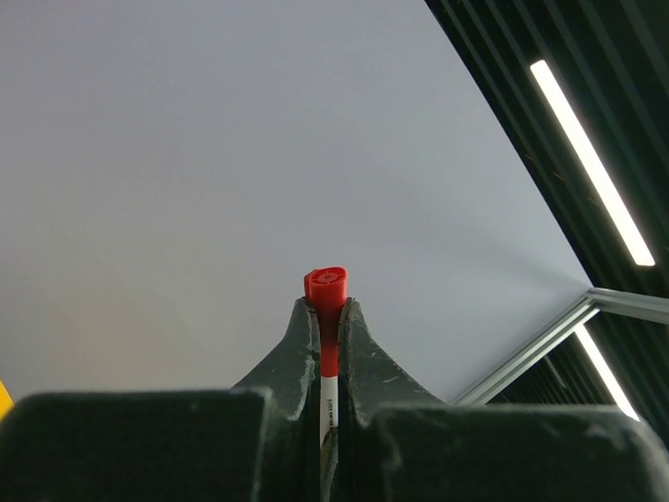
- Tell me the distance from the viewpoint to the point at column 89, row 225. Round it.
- around 0.71 meters
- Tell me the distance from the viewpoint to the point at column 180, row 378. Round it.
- around 0.75 meters
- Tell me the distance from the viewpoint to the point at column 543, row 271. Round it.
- around 0.87 meters
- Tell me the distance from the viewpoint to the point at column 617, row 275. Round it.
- around 2.58 meters
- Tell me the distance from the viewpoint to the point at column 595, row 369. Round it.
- around 3.49 meters
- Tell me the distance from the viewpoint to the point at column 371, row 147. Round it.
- around 0.79 meters
